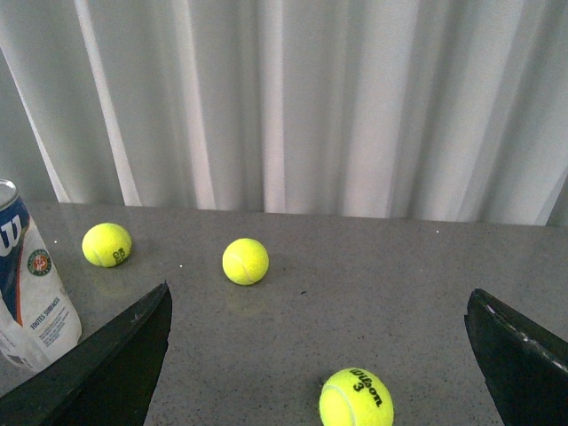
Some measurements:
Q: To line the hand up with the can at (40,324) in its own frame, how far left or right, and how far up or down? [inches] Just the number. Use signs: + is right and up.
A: [-10, -8]
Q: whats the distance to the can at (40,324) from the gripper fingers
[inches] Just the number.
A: 15
